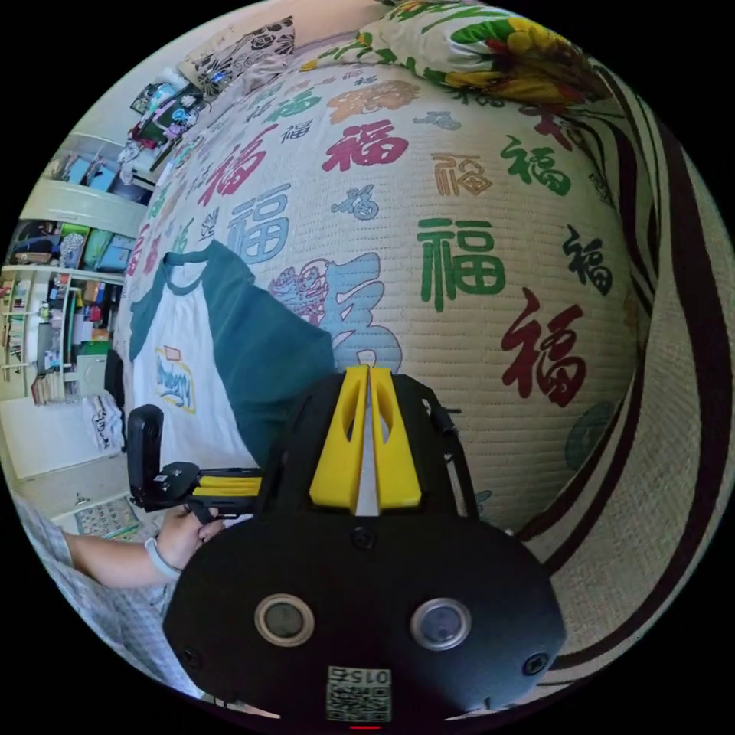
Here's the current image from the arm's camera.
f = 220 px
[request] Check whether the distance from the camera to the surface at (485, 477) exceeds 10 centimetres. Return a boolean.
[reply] True
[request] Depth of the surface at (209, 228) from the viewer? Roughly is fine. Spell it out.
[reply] Twenty-six centimetres
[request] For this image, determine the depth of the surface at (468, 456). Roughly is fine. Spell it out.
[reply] Nineteen centimetres
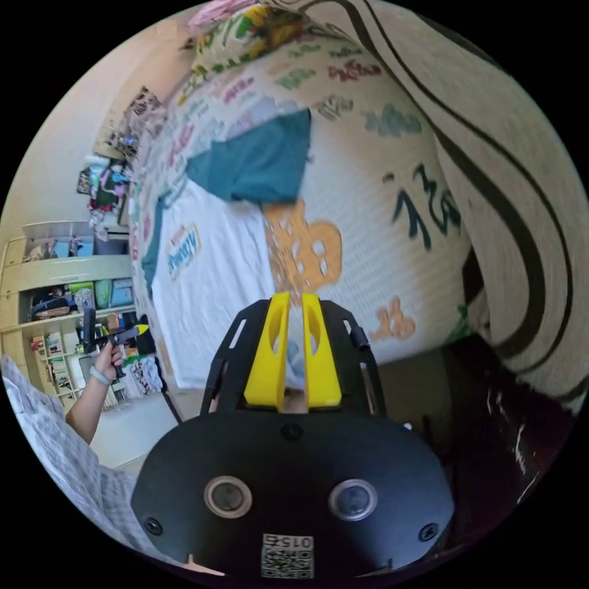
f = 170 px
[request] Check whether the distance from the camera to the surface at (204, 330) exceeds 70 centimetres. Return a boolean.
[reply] False
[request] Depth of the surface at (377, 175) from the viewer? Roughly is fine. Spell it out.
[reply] Sixteen centimetres
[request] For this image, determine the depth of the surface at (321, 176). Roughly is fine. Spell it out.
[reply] Nineteen centimetres
